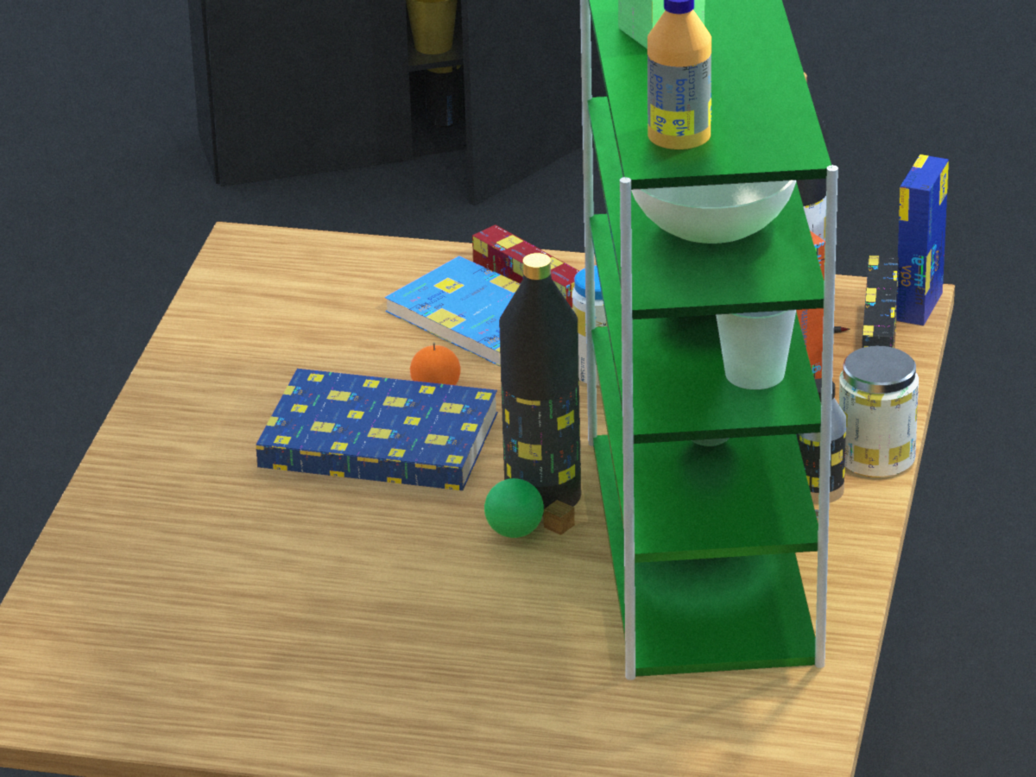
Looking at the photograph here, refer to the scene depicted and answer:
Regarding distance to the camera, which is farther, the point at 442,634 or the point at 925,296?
the point at 925,296

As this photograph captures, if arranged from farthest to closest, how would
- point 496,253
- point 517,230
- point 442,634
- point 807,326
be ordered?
point 517,230 → point 496,253 → point 807,326 → point 442,634

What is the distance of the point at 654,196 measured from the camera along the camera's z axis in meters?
3.60

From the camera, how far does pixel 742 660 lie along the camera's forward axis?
379.1cm

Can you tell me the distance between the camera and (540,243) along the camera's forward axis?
581.5 cm

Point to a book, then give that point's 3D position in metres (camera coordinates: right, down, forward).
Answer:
[457, 306], at (-0.074, -0.102, 4.401)

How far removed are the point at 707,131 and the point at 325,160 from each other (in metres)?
2.55

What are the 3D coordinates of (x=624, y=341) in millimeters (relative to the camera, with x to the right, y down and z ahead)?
(106, -47, 3559)

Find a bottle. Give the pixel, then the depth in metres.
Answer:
(540, 386), 3.955 metres

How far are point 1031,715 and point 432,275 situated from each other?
3.320 ft

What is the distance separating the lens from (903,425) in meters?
4.06

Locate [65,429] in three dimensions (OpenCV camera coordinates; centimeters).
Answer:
(-68.4, 6.2, 538.0)

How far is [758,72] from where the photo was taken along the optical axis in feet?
11.96

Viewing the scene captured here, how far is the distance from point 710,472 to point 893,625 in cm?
114.8

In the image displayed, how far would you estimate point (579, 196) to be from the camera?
233.92 inches

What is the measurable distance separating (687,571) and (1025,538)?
126.5 cm

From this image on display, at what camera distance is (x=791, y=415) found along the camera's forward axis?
11.967 ft

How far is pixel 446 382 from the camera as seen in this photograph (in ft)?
13.92

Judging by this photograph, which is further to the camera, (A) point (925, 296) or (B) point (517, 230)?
(B) point (517, 230)
